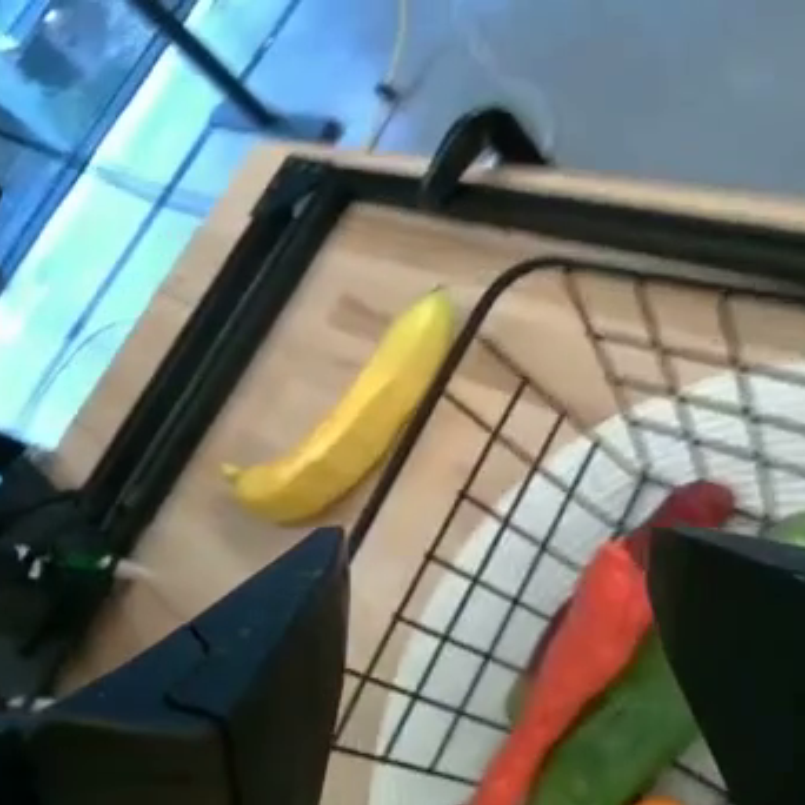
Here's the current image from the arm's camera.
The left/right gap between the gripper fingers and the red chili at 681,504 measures 3.6 inches to the right.
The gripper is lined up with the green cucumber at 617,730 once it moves 2.2 inches to the right and 5.6 inches down.
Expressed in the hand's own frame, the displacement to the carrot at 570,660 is 1.5 inches to the right, 4.7 inches down and 5.1 inches forward.
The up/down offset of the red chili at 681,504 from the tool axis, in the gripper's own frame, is 3.3 inches down.
